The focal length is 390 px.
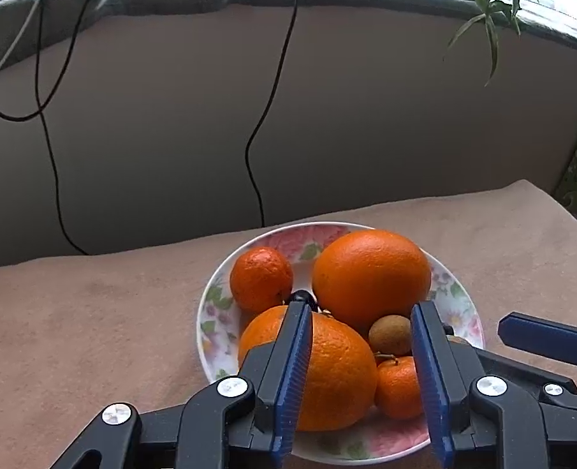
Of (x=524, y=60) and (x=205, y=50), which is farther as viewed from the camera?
(x=524, y=60)

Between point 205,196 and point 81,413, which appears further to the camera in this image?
point 205,196

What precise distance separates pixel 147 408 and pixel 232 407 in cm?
16.5

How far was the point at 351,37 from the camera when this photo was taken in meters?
0.389

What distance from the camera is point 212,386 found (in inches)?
3.38

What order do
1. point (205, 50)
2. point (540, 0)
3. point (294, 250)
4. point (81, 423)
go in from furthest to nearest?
point (540, 0) → point (205, 50) → point (294, 250) → point (81, 423)

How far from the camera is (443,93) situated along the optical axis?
47.4 cm

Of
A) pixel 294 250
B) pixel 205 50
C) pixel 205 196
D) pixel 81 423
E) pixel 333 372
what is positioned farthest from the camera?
pixel 205 196

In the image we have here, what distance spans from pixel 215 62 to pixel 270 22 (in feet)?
0.224

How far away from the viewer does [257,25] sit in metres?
0.353

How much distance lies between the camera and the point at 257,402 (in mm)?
81

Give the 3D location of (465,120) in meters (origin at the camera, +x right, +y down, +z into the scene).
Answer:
(0.257, -0.169, 0.516)

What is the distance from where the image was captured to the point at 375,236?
0.237 meters

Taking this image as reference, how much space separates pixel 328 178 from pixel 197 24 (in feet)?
0.844

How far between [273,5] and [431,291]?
1.001 feet

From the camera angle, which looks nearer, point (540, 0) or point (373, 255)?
point (373, 255)

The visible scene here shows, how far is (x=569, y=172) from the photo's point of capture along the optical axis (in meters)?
0.688

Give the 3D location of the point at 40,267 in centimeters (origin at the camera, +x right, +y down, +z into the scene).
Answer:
(-21.1, 3.0, 28.1)

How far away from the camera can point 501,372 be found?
0.127m

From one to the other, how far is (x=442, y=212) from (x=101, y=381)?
334mm

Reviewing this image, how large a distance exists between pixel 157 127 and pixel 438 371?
0.377 meters

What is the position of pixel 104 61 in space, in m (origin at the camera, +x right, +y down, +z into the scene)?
(-0.185, -0.160, 0.325)

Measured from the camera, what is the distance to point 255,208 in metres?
0.491
